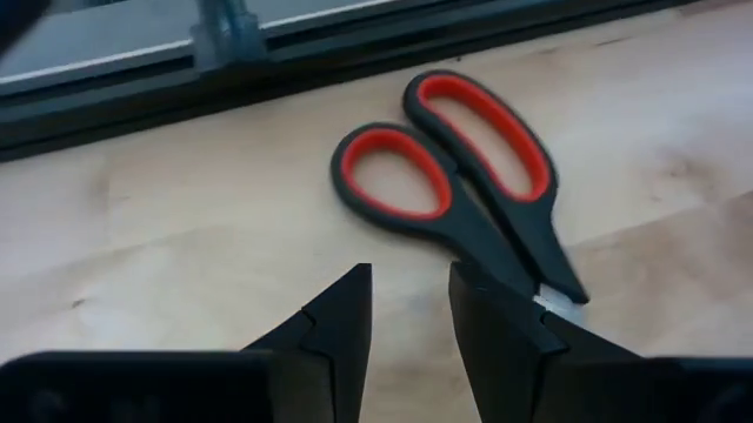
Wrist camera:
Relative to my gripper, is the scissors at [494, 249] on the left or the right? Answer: Measured against the claw, the scissors at [494, 249] lies right.
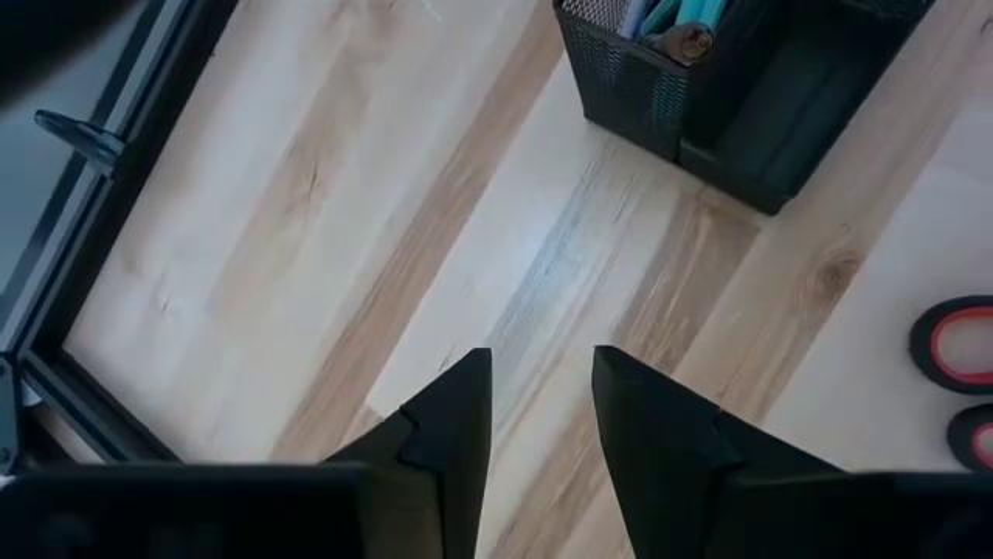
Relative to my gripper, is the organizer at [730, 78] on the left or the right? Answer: Measured against the claw, the organizer at [730, 78] lies right.
